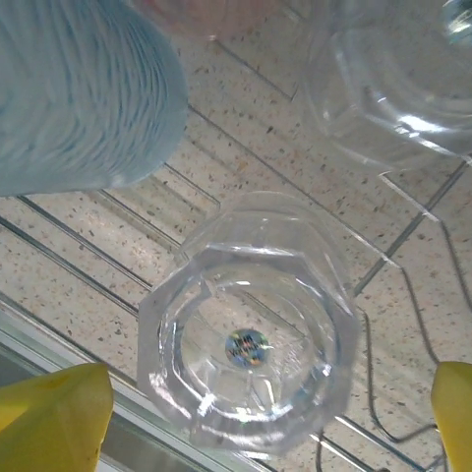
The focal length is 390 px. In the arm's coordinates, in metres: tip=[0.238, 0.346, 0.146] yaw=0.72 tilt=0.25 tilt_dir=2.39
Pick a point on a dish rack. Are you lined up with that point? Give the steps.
Dish rack: pixel (248, 142)
Going straight down, the gripper lands at: (276, 251)
Error right in the image ≈ -0.014 m
Error up in the image ≈ 0.061 m
Image right, in the arm's axes = (cos(yaw), sin(yaw)) = (cos(0.72), sin(0.72)) = (0.752, 0.659)
Image up, in the arm's axes = (-sin(yaw), cos(yaw)) = (-0.659, 0.752)
Move = error right * image right + error up * image up = -0.014 * (0.752, 0.659) + 0.061 * (-0.659, 0.752) = (-0.051, 0.037) m
Goal = tip + move = (0.238, 0.346) + (-0.051, 0.037) = (0.187, 0.383) m
Distance to move = sqrt((-0.051)^2 + 0.037^2) = 0.063 m
Lined up (within 0.02 m)? 0.063 >= 0.02, so no
